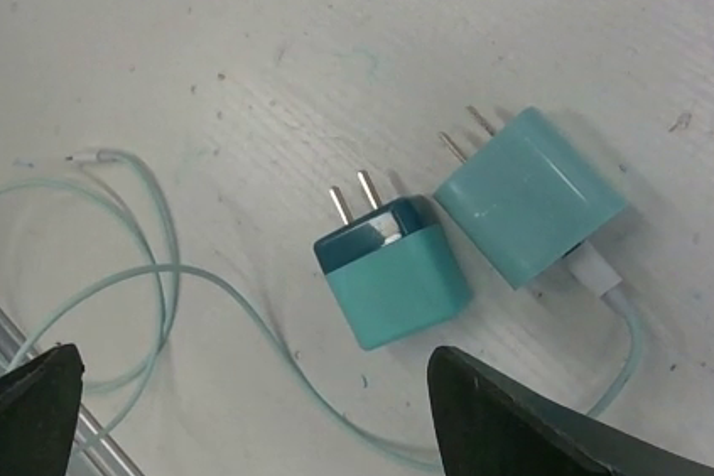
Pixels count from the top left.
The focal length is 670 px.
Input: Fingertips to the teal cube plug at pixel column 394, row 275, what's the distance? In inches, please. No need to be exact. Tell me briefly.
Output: My estimate: 4 inches.
